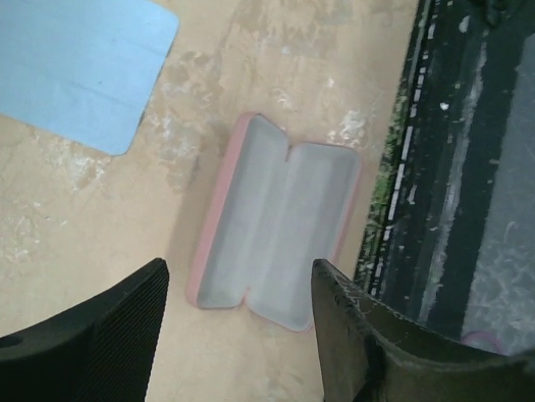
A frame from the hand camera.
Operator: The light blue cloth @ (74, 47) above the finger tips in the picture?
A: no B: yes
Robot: B
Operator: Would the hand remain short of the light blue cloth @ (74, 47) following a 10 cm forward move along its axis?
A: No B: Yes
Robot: B
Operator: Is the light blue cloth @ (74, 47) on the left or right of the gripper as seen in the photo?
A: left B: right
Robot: A
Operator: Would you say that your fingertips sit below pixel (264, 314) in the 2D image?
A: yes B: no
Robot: B
